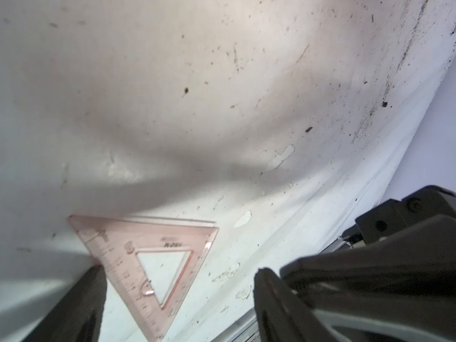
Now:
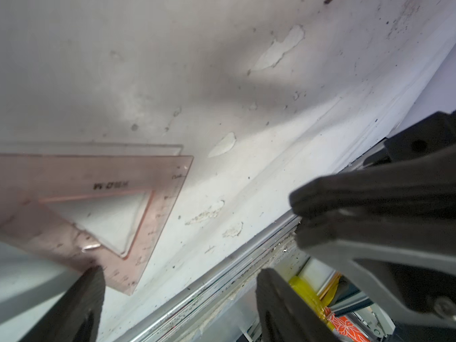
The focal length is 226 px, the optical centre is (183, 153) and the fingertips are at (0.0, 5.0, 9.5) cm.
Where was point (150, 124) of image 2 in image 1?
[205, 206]
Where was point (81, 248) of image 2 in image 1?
[142, 293]
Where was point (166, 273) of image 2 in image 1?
[191, 328]
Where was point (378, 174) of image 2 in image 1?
[342, 256]
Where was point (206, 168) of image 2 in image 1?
[230, 236]
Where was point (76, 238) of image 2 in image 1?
[143, 284]
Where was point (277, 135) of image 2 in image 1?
[278, 213]
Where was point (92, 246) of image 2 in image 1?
[149, 292]
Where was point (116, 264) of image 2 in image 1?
[156, 314]
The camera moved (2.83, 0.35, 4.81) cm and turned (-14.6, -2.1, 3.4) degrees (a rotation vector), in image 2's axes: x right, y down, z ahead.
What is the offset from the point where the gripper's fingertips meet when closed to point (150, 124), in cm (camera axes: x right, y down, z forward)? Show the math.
Match in image 1: (205, 206)
Lens distortion: small
With the camera's turn undone = (205, 206) rotated by (14.6, 2.1, -3.4) degrees = (214, 146)
Shift in x = 214 - 150 = 64 px
Pixels from centre = 214 - 183 = 31 px
Depth = (focal length · move right - pixels from centre · move ahead) / shift = (226 · 2.83 - 31 · 4.81) / 64 = (639.58 - 149.11) / 64 = 490.47 / 64 = 7.7 cm
Right of the camera = (x - centre x) · depth / focal length = (150 - 183) · 7.7 / 226 = -1.1 cm
Down from the camera = (y - centre y) · depth / focal length = (124 - 153) · 7.7 / 226 = -1.0 cm
Offset = (right, down, depth) - fingertips = (-1.1, -1.0, 7.7) - (0.0, 5.0, 9.5) = (-1.1, -6.0, -1.8) cm
Is that point where the fingertips would close? no
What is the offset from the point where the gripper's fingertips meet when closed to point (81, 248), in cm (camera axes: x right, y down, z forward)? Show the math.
Match in image 1: (142, 293)
Lens distortion: small
With the camera's turn undone = (142, 293) rotated by (14.6, 2.1, -3.4) degrees = (160, 224)
Shift in x = 160 - 81 = 79 px
Pixels from centre = 160 - 183 = -23 px
Depth = (focal length · move right - pixels from centre · move ahead) / shift = (226 · 2.83 - (-23) · 4.81) / 79 = (639.58 - (-110.63)) / 79 = 750.21 / 79 = 9.5 cm
Right of the camera ≈ -4.3 cm
Down from the camera ≈ 3.8 cm
Offset = (right, down, depth) - fingertips = (-4.3, 3.8, 9.5) - (0.0, 5.0, 9.5) = (-4.3, -1.2, 0.0) cm
Is that point where the fingertips would close? maybe
